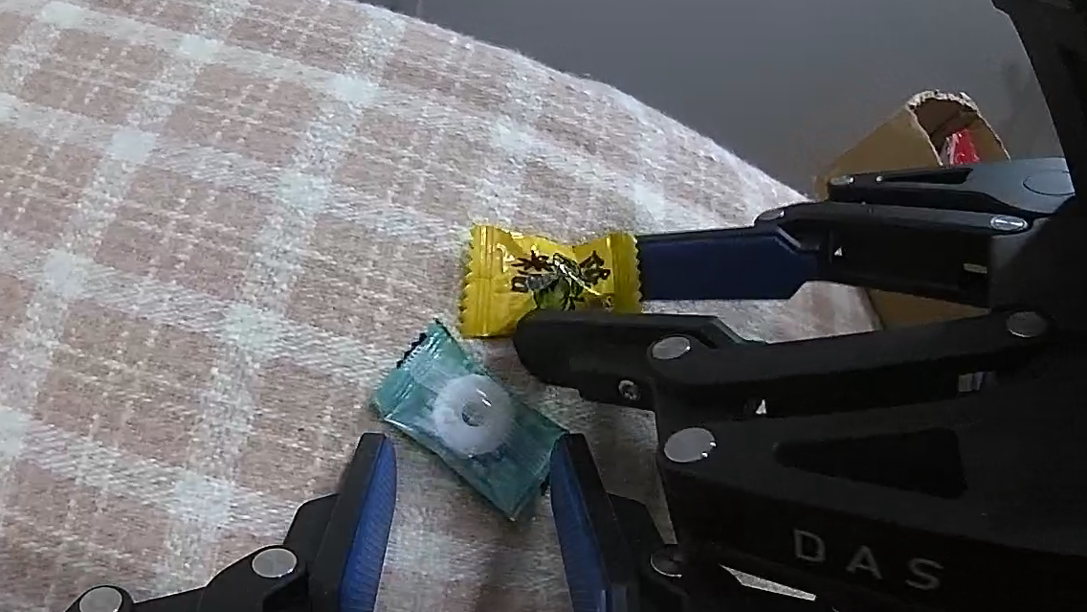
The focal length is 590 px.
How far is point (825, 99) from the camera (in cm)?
58.7
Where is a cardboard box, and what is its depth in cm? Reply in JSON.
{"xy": [912, 140], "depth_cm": 17.1}
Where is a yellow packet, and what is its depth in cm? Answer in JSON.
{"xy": [519, 274], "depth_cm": 14.5}
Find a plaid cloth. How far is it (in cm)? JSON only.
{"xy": [103, 270], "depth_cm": 11.5}
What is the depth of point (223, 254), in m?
0.127
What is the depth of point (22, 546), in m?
0.086
